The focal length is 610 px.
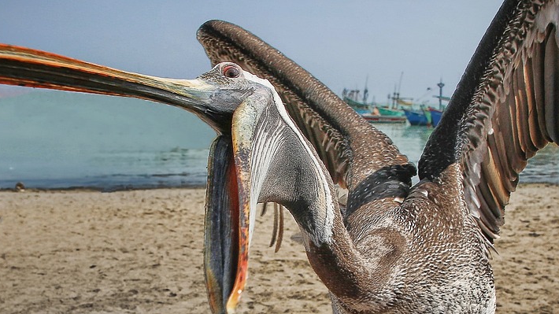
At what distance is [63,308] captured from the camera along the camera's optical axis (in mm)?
5725

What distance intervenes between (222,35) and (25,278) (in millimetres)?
4452

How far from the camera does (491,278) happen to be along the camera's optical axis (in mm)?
2579

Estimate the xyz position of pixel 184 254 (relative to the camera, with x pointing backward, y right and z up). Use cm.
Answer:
(-768, -119, -123)

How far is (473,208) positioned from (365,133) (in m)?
0.71

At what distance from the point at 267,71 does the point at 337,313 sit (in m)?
1.50

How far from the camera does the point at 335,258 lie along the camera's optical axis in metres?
2.02

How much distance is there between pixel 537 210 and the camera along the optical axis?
1061 cm

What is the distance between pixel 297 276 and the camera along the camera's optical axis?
22.2 feet

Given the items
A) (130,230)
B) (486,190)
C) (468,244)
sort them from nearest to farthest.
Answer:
(468,244), (486,190), (130,230)

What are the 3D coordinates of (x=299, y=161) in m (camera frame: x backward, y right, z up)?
(-1.87, 0.06, -0.02)

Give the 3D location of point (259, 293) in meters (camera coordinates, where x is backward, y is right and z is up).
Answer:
(-6.16, -0.20, -1.40)

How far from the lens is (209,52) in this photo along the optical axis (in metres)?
3.63

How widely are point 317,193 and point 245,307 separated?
4070 millimetres

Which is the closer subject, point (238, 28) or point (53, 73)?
point (53, 73)

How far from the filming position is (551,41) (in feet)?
9.83

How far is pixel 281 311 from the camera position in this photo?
564 cm

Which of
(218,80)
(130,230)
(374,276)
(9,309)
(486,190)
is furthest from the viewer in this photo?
(130,230)

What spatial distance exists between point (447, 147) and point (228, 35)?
1.42 m

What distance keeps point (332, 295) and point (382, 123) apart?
2257 inches

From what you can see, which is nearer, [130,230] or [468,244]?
[468,244]

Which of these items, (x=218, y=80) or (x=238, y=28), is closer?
(x=218, y=80)

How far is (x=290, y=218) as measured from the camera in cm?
833
